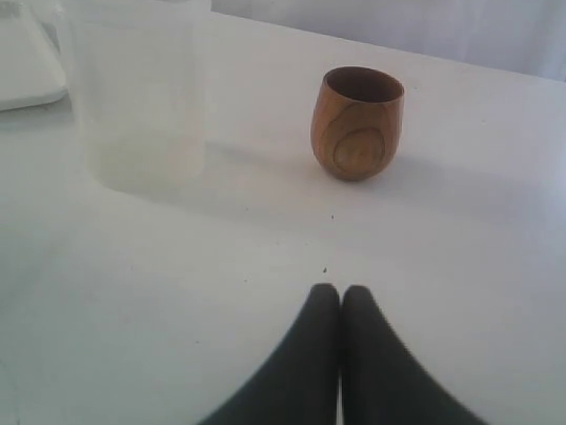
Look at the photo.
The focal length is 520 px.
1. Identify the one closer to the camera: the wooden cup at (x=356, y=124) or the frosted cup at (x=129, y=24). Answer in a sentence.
The frosted cup sits closer.
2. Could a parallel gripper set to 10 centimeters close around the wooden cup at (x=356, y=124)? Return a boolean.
True
